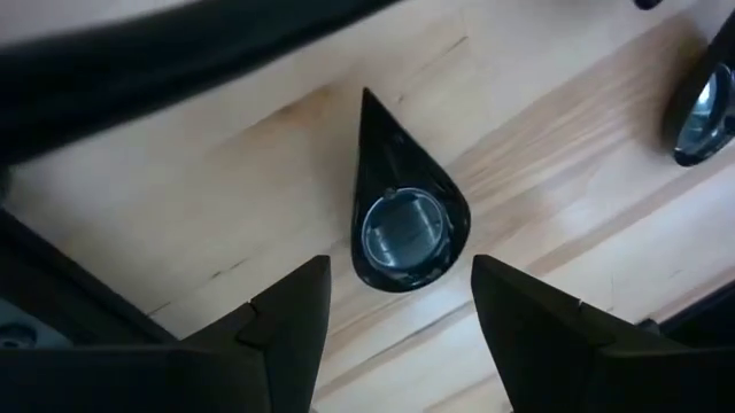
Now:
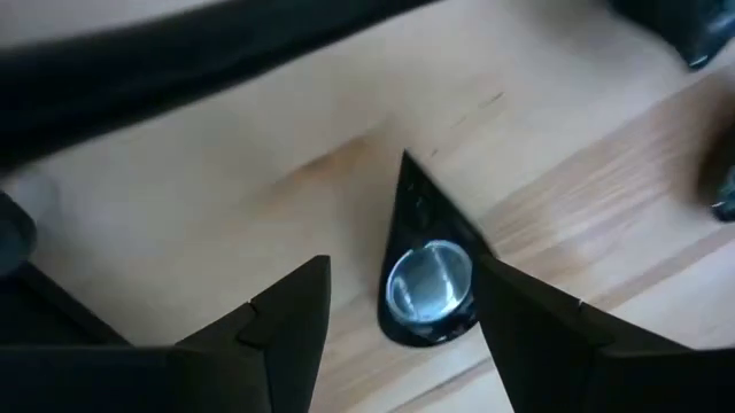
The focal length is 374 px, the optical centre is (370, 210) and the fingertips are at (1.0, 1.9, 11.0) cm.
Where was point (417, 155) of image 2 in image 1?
[383, 101]
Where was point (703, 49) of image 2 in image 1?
out of view
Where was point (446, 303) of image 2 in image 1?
[420, 249]
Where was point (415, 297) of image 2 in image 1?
[390, 244]
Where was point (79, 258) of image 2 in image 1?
[56, 208]
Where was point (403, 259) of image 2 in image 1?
[375, 207]
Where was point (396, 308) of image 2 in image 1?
[372, 254]
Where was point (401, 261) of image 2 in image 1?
[373, 209]
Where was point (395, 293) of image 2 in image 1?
[370, 240]
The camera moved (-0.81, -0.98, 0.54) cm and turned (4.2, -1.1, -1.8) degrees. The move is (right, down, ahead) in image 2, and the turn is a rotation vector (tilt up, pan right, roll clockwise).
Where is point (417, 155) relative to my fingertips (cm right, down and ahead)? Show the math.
In image 1: (383, 101)
Lens distortion: small
Without the rotation = (383, 101) rotated by (-4.2, 1.1, 1.8) degrees = (393, 131)
Shift in x = 393 − 417 = -24 px
Pixels from centre = 393 − 370 = 23 px
Depth = (focal length × move right − pixels from centre × move ahead) / shift = (374 × (-0.81) − 23 × 0.54) / (-24) = (-302.94 − 12.42) / (-24) = -315.36 / (-24) = 13.1 cm
Right of the camera = (x − centre x) × depth / focal length = (417 − 370) × 13.1 / 374 = 1.6 cm
Down from the camera = (y − centre y) × depth / focal length = (155 − 210) × 13.1 / 374 = -1.9 cm
From the fingertips = (right, down, depth) − fingertips = (1.6, -1.9, 13.1) − (1.0, 1.9, 11.0) = (0.6, -3.8, 2.1) cm
Would closing now pinch that exact spot? no
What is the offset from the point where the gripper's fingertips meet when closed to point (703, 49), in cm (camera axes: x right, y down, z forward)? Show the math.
In image 1: out of view, so can't triangulate
Depth by eye ≈ 11.0 cm
Right of the camera = (x − centre x) × depth / focal length = (703 − 370) × 11.0 / 374 = 9.8 cm
Down from the camera = (y − centre y) × depth / focal length = (49 − 210) × 11.0 / 374 = -4.7 cm
From the fingertips = (right, down, depth) − fingertips = (9.8, -4.7, 11.0) − (1.0, 1.9, 11.0) = (8.8, -6.6, 0.0) cm
Would closing now pinch that exact spot? no
